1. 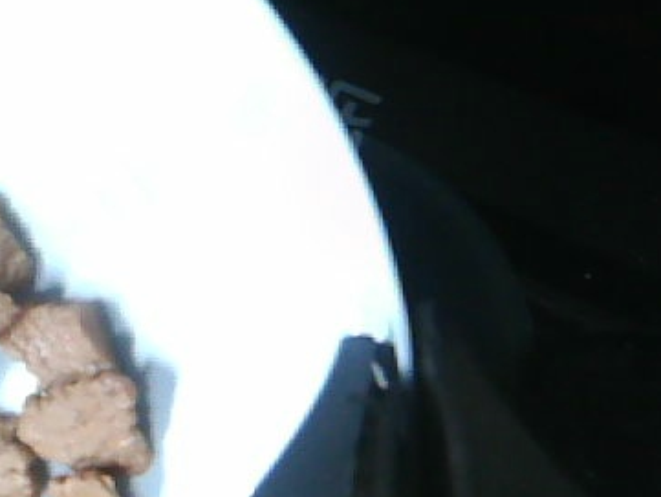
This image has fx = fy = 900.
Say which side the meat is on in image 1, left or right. left
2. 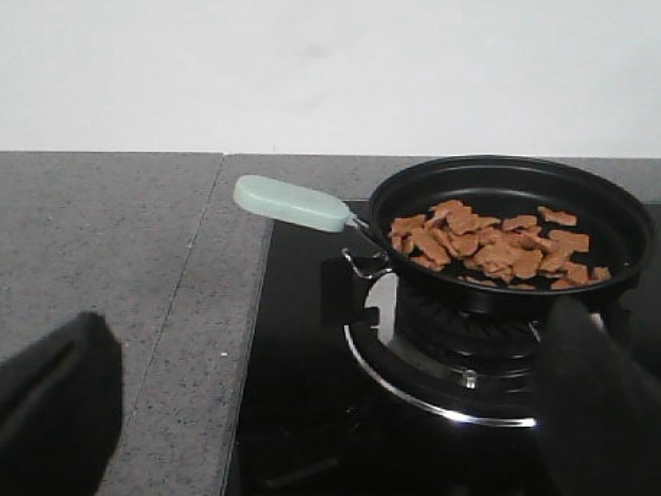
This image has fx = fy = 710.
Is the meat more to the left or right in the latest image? right
